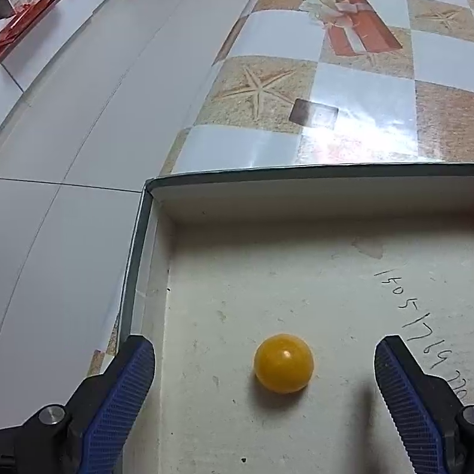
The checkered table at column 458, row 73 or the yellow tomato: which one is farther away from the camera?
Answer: the checkered table
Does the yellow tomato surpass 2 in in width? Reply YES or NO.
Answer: NO
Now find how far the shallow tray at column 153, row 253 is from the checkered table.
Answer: 8.7 in
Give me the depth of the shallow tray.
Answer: 5.6 in
